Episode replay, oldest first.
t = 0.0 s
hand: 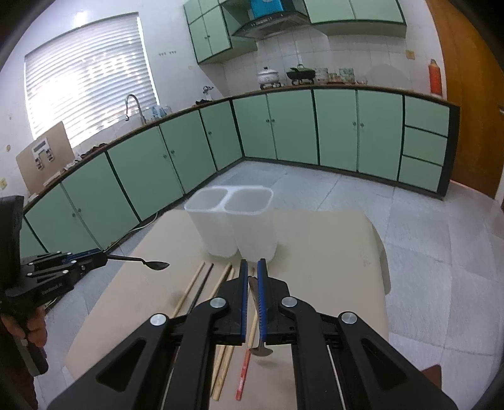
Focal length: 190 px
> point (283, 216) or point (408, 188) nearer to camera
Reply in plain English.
Checking point (283, 216) against point (408, 188), the one with less depth is point (283, 216).
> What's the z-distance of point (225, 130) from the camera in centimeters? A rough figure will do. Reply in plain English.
In camera coordinates, point (225, 130) has a depth of 190 centimeters.
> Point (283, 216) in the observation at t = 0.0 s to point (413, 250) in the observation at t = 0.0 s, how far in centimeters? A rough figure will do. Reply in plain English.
The distance from point (283, 216) in the observation at t = 0.0 s to point (413, 250) in the observation at t = 0.0 s is 89 centimeters.
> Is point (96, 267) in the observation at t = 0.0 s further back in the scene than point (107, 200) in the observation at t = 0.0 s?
No
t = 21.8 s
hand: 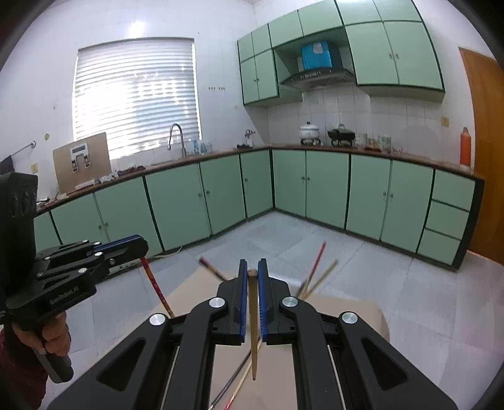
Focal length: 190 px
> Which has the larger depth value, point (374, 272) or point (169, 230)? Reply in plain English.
When point (374, 272) and point (169, 230) are compared by camera distance, the farther is point (169, 230).
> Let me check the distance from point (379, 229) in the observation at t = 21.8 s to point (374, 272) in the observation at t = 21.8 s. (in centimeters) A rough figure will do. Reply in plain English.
The 3D distance between point (379, 229) in the observation at t = 21.8 s and point (374, 272) in the observation at t = 21.8 s comes to 42 centimeters.
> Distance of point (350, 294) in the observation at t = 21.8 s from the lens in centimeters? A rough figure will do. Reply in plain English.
Judging by eye, point (350, 294) in the observation at t = 21.8 s is 101 centimeters from the camera.
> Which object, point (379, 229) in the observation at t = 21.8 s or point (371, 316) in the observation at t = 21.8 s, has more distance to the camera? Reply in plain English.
From the camera's viewpoint, the farther of point (379, 229) in the observation at t = 21.8 s and point (371, 316) in the observation at t = 21.8 s is point (379, 229) in the observation at t = 21.8 s.
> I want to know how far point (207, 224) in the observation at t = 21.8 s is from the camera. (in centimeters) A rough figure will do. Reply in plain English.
The camera's distance to point (207, 224) in the observation at t = 21.8 s comes out to 174 centimeters.
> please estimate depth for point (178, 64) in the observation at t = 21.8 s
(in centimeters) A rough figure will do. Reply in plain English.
Point (178, 64) in the observation at t = 21.8 s is at a depth of 159 centimeters.
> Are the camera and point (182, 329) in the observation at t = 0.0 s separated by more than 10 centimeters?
No
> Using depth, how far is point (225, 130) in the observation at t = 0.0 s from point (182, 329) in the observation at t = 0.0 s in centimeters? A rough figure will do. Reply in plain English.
Measured point to point, point (225, 130) in the observation at t = 0.0 s and point (182, 329) in the observation at t = 0.0 s are 207 centimeters apart.
